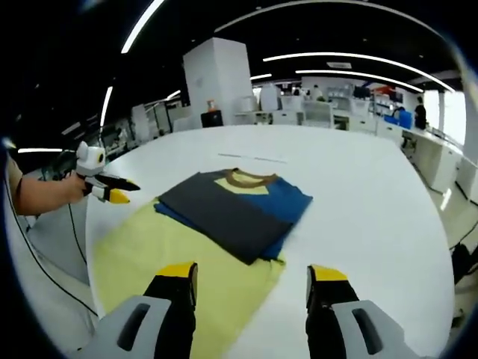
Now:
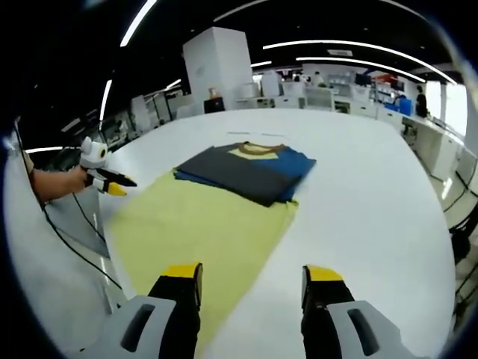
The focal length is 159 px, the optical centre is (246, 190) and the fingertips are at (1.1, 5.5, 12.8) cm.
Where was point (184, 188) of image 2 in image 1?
[163, 226]
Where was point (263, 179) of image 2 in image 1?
[247, 225]
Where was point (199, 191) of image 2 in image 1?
[176, 232]
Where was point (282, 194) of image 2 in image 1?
[267, 248]
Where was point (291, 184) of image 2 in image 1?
[279, 236]
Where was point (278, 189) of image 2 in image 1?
[262, 242]
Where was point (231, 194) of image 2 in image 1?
[211, 243]
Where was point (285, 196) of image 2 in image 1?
[270, 252]
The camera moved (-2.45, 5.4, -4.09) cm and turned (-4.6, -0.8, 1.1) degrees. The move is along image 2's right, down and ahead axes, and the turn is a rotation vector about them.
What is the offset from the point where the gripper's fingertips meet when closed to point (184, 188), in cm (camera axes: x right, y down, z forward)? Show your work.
Match in image 1: (163, 226)
Lens distortion: too large to triangulate
Estimated depth ≈ 32.1 cm
Right of the camera ≈ -13.2 cm
Down from the camera ≈ -0.4 cm
Offset = (right, down, depth) - fingertips = (-13.2, -0.4, 32.1) - (1.1, 5.5, 12.8) = (-14.3, -5.9, 19.3) cm
If I closed now, would that point be between the fingertips? no
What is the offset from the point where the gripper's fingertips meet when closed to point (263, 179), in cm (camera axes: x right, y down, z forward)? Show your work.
Match in image 1: (247, 225)
Lens distortion: small
Corrected for the turn = (247, 225) rotated by (4.6, 0.8, -1.1) degrees = (250, 212)
Shift in y = 212 - 179 = 33 px
Pixels from centre = 212 - 190 = 22 px
Depth = (focal length · move down - pixels from centre · move ahead) / shift = (159 · 5.4 - 22 · (-4.09)) / 33 = (858.6 - (-89.98)) / 33 = 948.58 / 33 = 28.7 cm
Right of the camera = (x - centre x) · depth / focal length = (263 - 246) · 28.7 / 159 = 3.1 cm
Down from the camera = (y - centre y) · depth / focal length = (179 - 190) · 28.7 / 159 = -2.0 cm
Offset = (right, down, depth) - fingertips = (3.1, -2.0, 28.7) - (1.1, 5.5, 12.8) = (2.0, -7.5, 15.9) cm
If I closed now, would that point be between the fingertips? no
